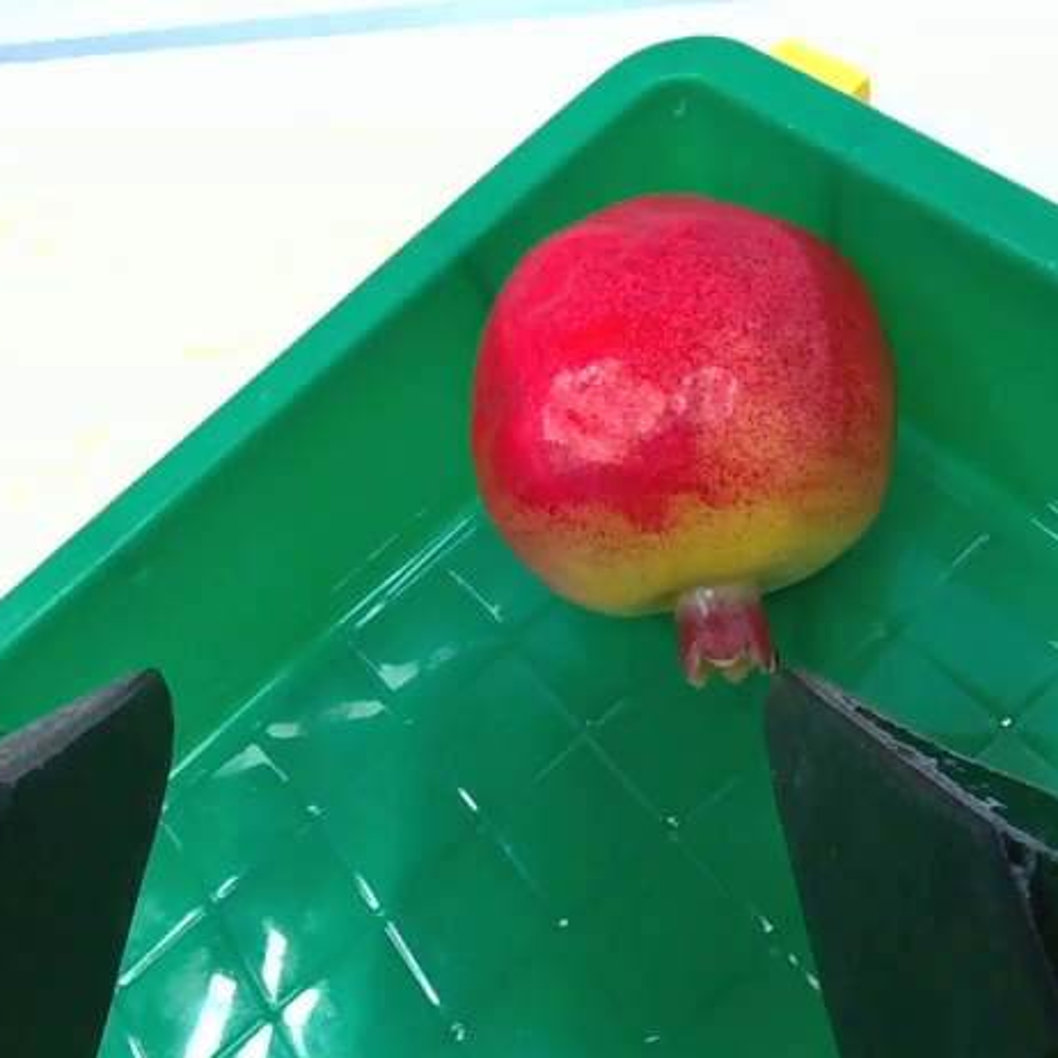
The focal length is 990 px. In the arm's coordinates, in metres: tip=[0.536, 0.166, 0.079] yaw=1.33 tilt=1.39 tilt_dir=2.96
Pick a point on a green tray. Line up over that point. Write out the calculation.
Green tray: at (211, 573)
Going straight down, the gripper lands at: (560, 789)
Error right in the image ≈ -0.057 m
Error up in the image ≈ 0.036 m
Image right, in the arm's axes = (cos(yaw), sin(yaw)) = (cos(1.33), sin(1.33)) = (0.238, 0.971)
Image up, in the arm's axes = (-sin(yaw), cos(yaw)) = (-0.971, 0.238)
Move = error right × image right + error up × image up = -0.057 × (0.238, 0.971) + 0.036 × (-0.971, 0.238) = (-0.049, -0.047) m
Goal = tip + move = (0.536, 0.166) + (-0.049, -0.047) = (0.487, 0.119) m
Distance to move = √((-0.049)² + (-0.047)²) = 0.068 m
Already lined up (within 0.02 m)? 0.068 ≥ 0.02, so no
